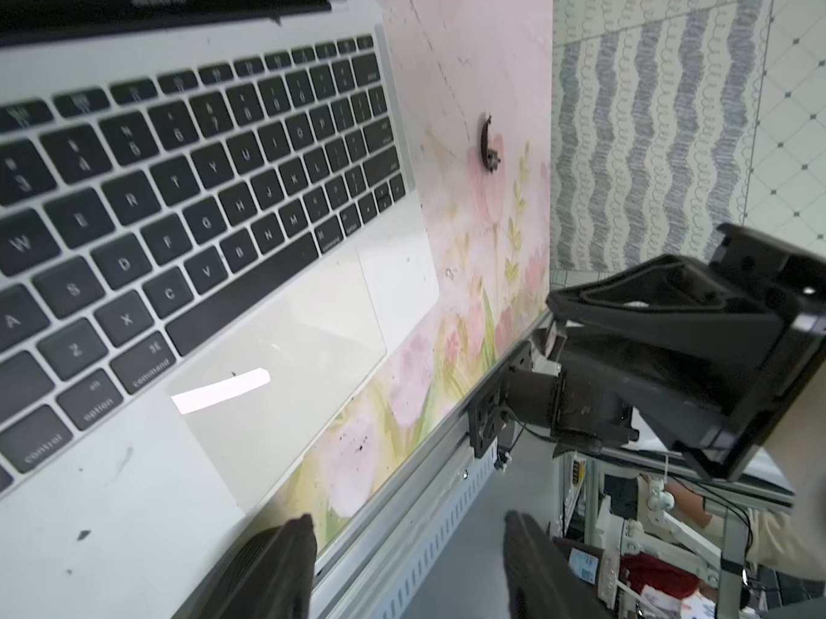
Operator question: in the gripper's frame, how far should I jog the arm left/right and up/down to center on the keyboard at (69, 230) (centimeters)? Left: 11.9 cm and up: 4.6 cm
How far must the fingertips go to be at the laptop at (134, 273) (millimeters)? 142 mm
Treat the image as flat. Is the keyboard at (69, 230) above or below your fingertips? Above
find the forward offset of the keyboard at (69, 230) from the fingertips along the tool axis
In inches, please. 3.0 in
